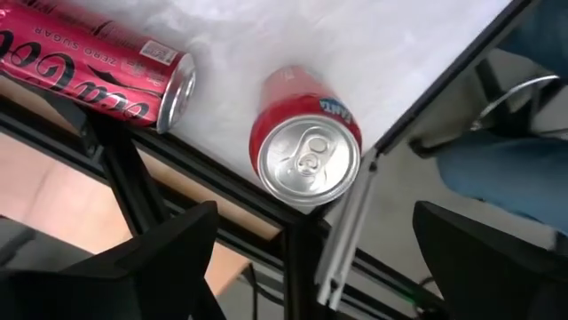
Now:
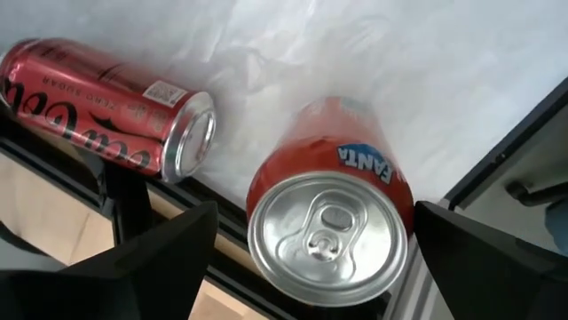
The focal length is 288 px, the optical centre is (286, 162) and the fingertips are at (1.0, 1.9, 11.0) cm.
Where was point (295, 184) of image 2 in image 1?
[291, 124]
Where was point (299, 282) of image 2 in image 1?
[289, 193]
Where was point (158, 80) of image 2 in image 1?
[149, 40]
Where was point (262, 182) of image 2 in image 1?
[266, 123]
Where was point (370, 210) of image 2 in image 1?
[338, 139]
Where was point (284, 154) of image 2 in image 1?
[282, 103]
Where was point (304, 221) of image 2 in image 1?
[296, 149]
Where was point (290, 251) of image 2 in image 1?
[284, 170]
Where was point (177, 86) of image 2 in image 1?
[167, 47]
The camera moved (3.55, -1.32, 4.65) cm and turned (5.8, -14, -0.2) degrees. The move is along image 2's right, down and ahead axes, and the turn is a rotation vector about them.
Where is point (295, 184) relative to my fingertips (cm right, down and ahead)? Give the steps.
In image 1: (291, 124)
Lens distortion: small
Without the rotation = (291, 124) rotated by (-5.8, 14, 0.2) degrees = (363, 153)
Parallax in x = 363 − 295 = 68 px
Pixels from centre = 363 − 286 = 77 px
Depth = (focal length × move right − pixels from centre × move ahead) ÷ parallax = (288 × 3.55 − 77 × 4.65) ÷ 68 = (1022.4 − 358.05) ÷ 68 = 664.35 ÷ 68 = 9.8 cm
Right of the camera = (x − centre x) × depth ÷ focal length = (295 − 286) × 9.8 ÷ 288 = 0.3 cm
Down from the camera = (y − centre y) × depth ÷ focal length = (184 − 162) × 9.8 ÷ 288 = 0.7 cm
From the fingertips = (right, down, depth) − fingertips = (0.3, 0.7, 9.8) − (1.0, 1.9, 11.0) = (-0.7, -1.2, -1.2) cm
Between the fingers? maybe
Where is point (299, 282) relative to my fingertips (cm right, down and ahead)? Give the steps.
In image 1: (289, 193)
Lens distortion: small
Without the rotation = (289, 193) rotated by (-5.8, 14, 0.2) degrees = (362, 225)
Parallax in x = 362 − 299 = 63 px
Pixels from centre = 362 − 286 = 76 px
Depth = (focal length × move right − pixels from centre × move ahead) ÷ parallax = (288 × 3.55 − 76 × 4.65) ÷ 63 = (1022.4 − 353.4) ÷ 63 = 669 ÷ 63 = 10.6 cm
Right of the camera = (x − centre x) × depth ÷ focal length = (299 − 286) × 10.6 ÷ 288 = 0.5 cm
Down from the camera = (y − centre y) × depth ÷ focal length = (282 − 162) × 10.6 ÷ 288 = 4.4 cm
From the fingertips = (right, down, depth) − fingertips = (0.5, 4.4, 10.6) − (1.0, 1.9, 11.0) = (-0.5, 2.5, -0.4) cm
Between the fingers? no
